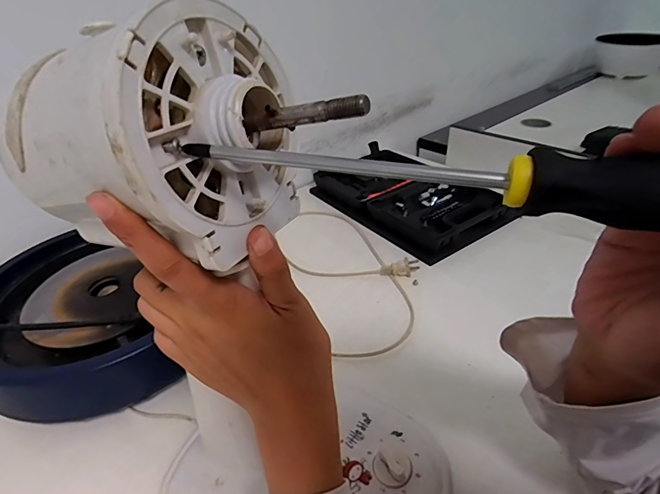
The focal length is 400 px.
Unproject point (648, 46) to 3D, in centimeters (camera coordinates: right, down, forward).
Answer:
(113.0, -71.3, 141.7)

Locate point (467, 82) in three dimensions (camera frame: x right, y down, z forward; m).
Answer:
(0.472, -0.566, 1.378)

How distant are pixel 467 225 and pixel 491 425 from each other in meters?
0.338

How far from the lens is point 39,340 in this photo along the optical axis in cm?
43.3

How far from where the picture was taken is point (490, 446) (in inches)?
15.07

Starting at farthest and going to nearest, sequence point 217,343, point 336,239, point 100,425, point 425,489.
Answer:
point 336,239
point 100,425
point 425,489
point 217,343

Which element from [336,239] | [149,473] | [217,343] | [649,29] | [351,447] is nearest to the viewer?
[217,343]

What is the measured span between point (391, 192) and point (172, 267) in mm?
607

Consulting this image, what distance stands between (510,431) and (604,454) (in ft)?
0.378

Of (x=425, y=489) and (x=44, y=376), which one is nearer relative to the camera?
(x=425, y=489)

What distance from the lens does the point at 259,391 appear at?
8.65 inches

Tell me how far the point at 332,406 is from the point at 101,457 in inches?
11.42

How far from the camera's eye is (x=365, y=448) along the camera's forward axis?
33.4cm

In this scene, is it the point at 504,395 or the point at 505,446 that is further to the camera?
the point at 504,395

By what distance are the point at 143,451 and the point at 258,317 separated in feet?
0.920

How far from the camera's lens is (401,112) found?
1.017 m

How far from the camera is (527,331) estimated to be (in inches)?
11.83

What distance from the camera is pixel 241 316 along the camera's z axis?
20.8 cm

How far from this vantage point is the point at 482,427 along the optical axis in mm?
399

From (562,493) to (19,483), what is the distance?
479 millimetres

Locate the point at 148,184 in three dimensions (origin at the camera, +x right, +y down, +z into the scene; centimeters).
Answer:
(-6.7, -2.3, 14.8)

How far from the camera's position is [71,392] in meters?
0.391

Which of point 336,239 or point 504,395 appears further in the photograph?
point 336,239
